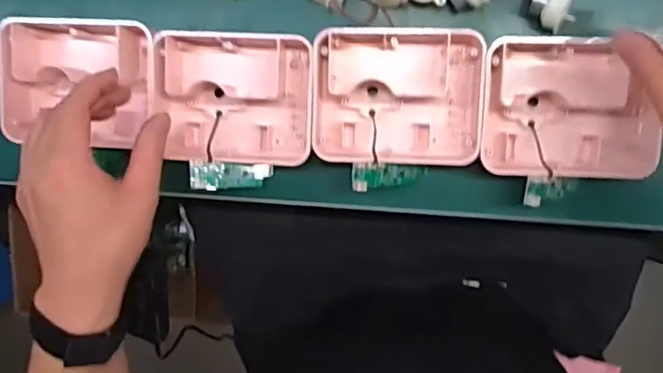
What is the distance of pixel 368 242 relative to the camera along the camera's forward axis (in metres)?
0.589

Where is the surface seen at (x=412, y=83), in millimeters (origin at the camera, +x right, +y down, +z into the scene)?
(66, -83, 448)

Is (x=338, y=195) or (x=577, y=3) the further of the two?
(x=577, y=3)

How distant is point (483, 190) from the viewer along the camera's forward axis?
1.494ft

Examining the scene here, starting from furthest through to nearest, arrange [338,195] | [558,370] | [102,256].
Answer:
[558,370] → [338,195] → [102,256]

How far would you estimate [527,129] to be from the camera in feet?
1.430

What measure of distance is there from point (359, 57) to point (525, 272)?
0.925 ft

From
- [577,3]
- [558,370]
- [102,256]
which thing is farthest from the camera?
[577,3]

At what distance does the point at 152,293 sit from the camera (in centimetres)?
40.8

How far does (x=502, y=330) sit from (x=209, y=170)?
33.7 cm

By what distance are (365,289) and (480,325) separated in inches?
4.84

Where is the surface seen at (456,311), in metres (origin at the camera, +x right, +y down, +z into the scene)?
(0.131, 0.130, 0.576)

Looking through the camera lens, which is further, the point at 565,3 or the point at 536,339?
the point at 536,339

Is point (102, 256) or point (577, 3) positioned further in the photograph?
point (577, 3)

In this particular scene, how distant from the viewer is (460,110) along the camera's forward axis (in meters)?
0.445

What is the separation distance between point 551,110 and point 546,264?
184 millimetres

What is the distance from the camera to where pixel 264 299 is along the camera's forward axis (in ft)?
1.880

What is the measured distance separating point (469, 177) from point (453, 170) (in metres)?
0.014

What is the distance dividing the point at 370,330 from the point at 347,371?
1.92 inches

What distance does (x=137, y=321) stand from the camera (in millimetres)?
396

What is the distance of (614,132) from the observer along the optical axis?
0.429 meters

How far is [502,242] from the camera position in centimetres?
56.5

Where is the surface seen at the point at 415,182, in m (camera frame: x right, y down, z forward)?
(0.070, -0.003, 0.458)
